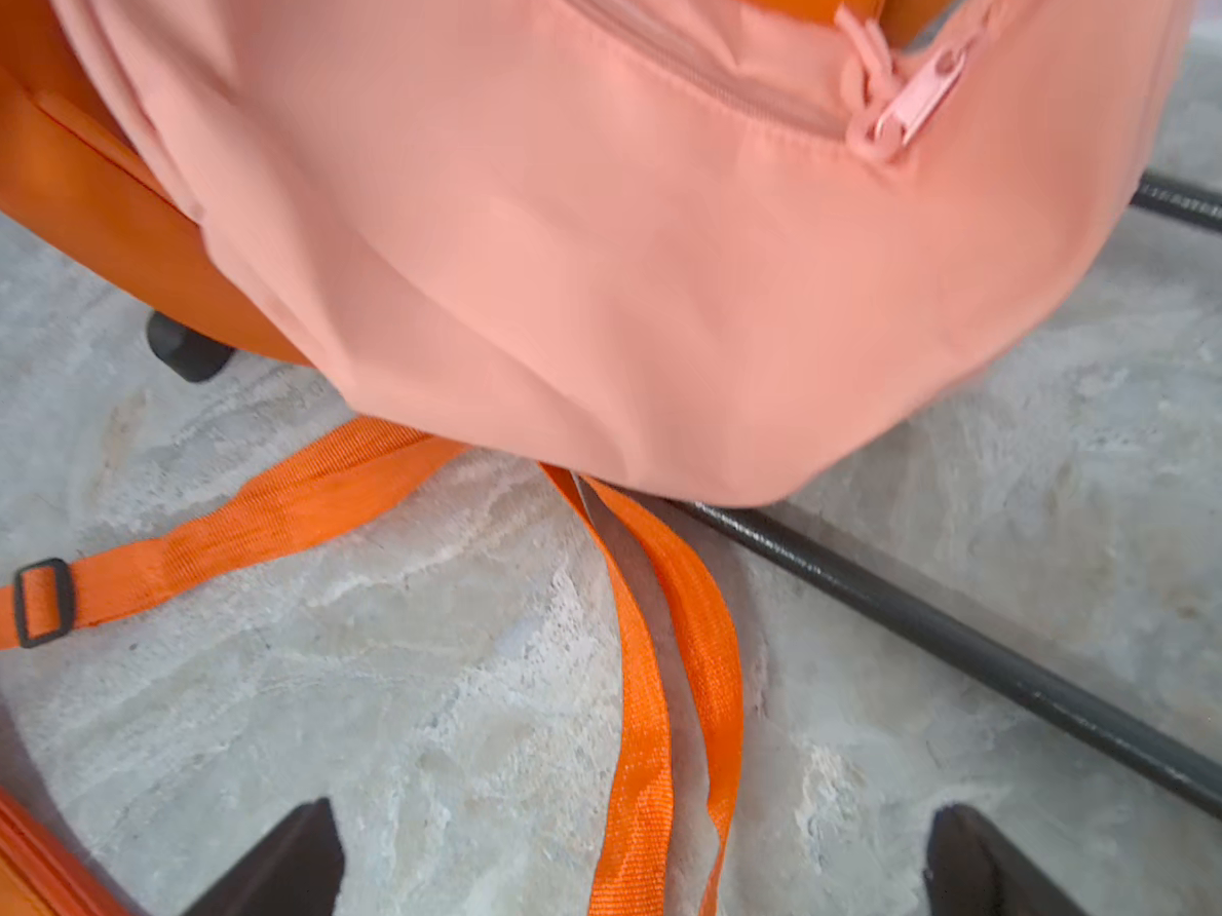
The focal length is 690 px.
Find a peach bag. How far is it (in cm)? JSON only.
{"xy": [629, 230], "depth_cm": 18.4}
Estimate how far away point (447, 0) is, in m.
0.161
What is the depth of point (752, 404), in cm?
19.1
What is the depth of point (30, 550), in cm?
31.9
